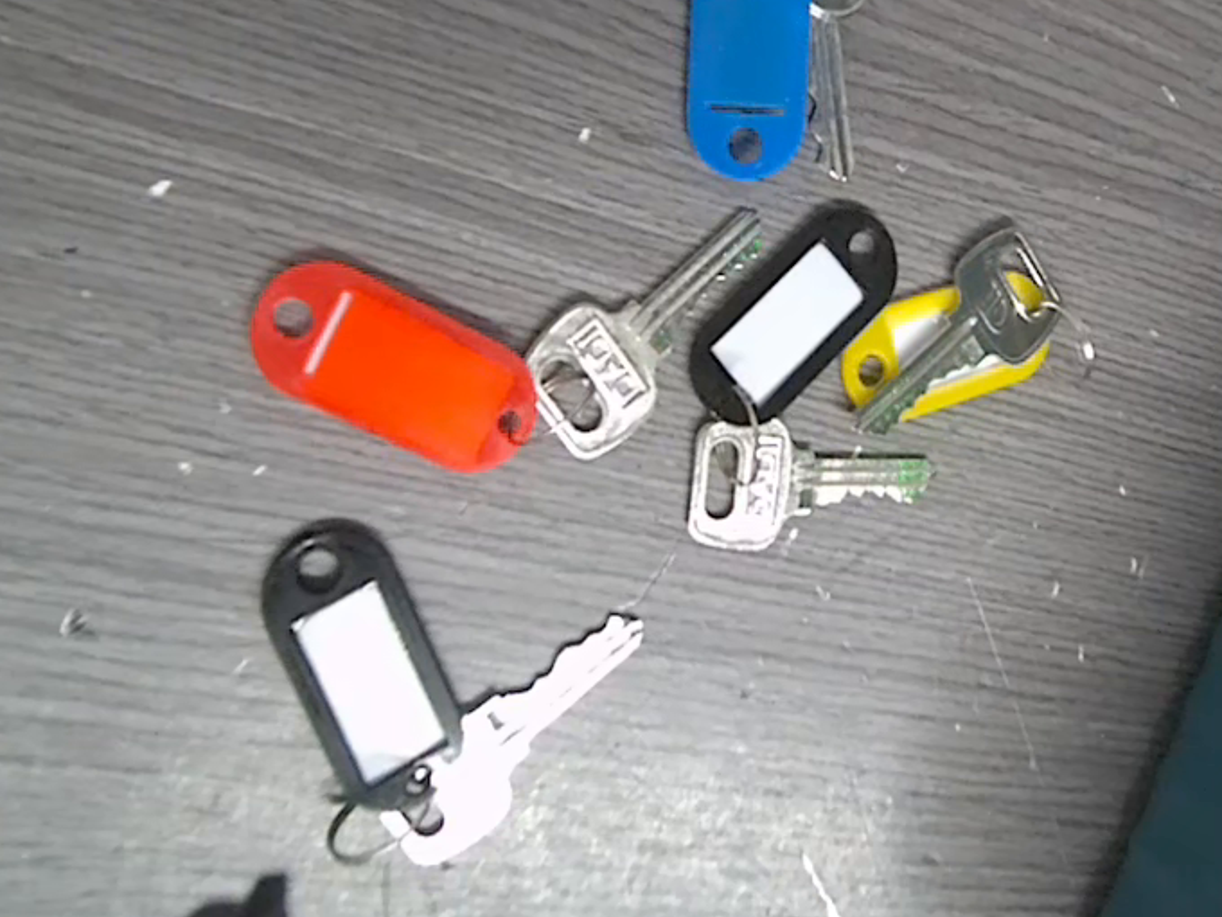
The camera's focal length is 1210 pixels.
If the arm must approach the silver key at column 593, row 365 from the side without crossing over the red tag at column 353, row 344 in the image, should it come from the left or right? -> right
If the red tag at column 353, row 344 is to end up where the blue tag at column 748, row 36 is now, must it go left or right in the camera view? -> right
